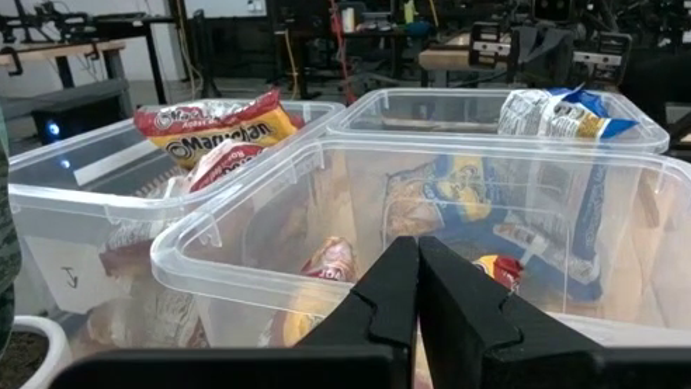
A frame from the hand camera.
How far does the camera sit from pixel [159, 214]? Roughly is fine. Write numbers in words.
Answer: Two hundred fifty-eight millimetres.
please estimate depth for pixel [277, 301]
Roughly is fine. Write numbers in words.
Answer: One hundred seventy-seven millimetres.
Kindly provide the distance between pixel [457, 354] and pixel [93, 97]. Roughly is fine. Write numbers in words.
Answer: Three thousand five hundred sixty-seven millimetres.
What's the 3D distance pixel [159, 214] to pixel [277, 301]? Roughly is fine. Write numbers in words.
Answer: One hundred fifteen millimetres.
